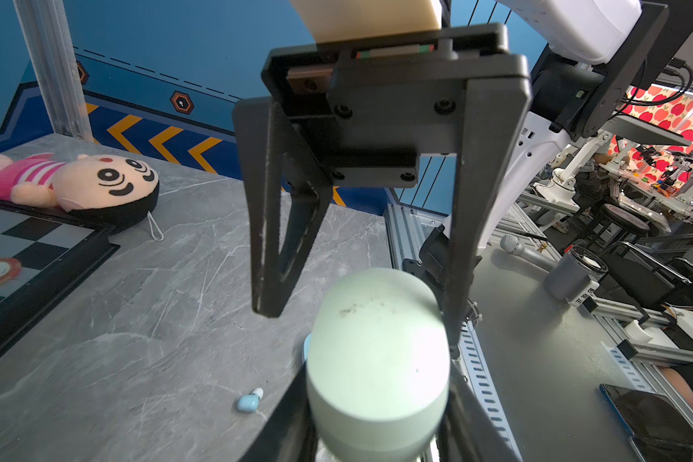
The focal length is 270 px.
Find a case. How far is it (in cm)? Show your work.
Position in the image: (377, 355)
Opposite edges: (305, 364), (450, 364)
Size in pixels = 450 - 305 = 145 px
Real size ≈ 4.0 cm
Distance from the camera = focal length * real size / size in pixels = 270 * 4.0 / 145 = 7.4 cm
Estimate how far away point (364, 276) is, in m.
0.101
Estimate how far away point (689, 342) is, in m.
0.697
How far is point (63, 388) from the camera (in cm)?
26.4
